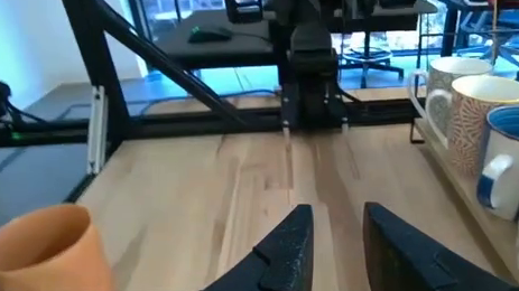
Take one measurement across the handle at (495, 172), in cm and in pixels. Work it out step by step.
True span ≈ 5.0 cm
Opposite edges: (484, 205), (501, 155)
Apparent span = √((501 − 484)² + (205 − 155)²) = 53 px
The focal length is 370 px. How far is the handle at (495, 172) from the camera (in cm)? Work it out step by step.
Distance from the camera = focal length × true span / apparent span = 370 × 5.0 / 53 = 34.9 cm
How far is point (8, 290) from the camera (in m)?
0.300
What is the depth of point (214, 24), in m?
1.143
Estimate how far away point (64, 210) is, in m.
0.356
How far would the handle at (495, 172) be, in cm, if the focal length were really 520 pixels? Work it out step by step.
Distance from the camera = focal length × true span / apparent span = 520 × 5.0 / 53 = 49.1 cm
